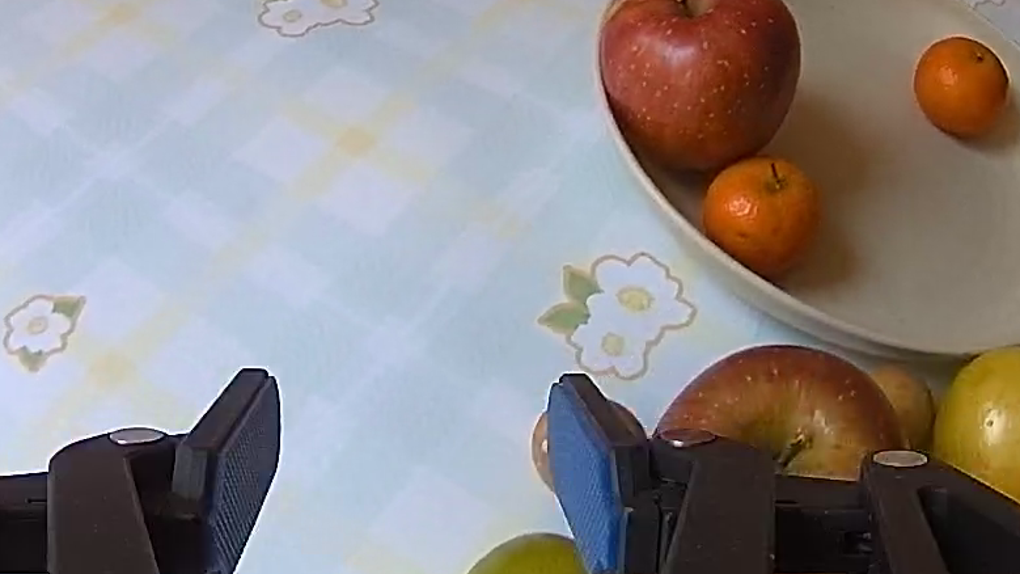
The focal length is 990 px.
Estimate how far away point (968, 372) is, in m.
0.225
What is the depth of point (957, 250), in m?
0.291
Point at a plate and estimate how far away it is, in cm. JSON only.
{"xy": [953, 248], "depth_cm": 29.2}
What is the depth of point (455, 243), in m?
0.286
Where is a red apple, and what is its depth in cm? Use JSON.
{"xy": [699, 53], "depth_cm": 26.7}
